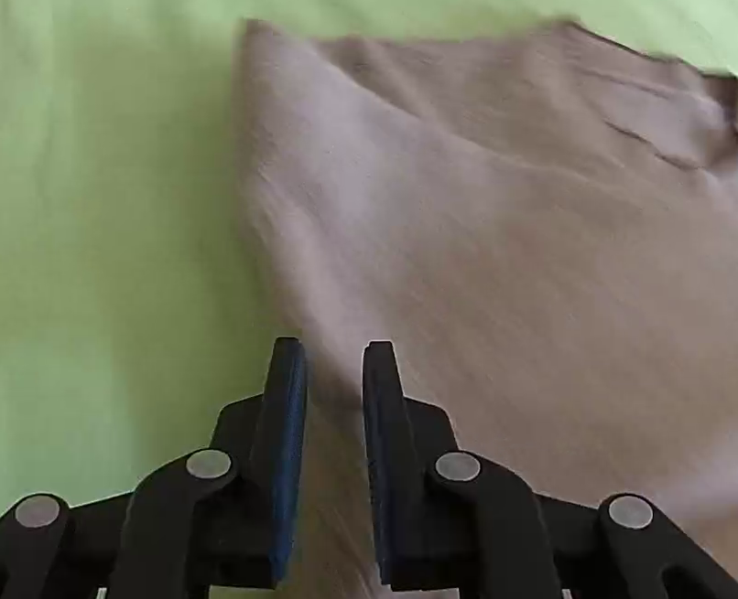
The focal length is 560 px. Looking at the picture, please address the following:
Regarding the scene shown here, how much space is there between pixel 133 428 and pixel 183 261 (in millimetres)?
59

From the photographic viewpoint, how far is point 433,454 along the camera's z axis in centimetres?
8.9

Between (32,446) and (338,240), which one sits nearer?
(32,446)

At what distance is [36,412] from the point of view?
14.1 centimetres

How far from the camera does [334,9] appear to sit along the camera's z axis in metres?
0.25

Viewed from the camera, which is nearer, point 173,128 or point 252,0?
point 173,128

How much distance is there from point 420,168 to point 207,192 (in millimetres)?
77

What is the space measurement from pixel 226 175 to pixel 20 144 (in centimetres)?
8.4

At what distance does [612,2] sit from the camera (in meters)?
0.32

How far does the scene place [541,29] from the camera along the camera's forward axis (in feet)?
0.87

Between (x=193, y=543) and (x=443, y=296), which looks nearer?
(x=193, y=543)

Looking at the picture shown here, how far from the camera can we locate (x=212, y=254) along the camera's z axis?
184 mm

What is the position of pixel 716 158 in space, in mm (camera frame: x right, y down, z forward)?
(190, -69, 258)

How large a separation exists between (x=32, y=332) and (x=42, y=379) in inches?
0.65

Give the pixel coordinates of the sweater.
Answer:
(576, 256)

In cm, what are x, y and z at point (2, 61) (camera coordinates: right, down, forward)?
(-16.1, -9.9, 19.4)

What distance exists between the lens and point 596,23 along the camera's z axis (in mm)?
305

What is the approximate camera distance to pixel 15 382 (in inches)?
5.62
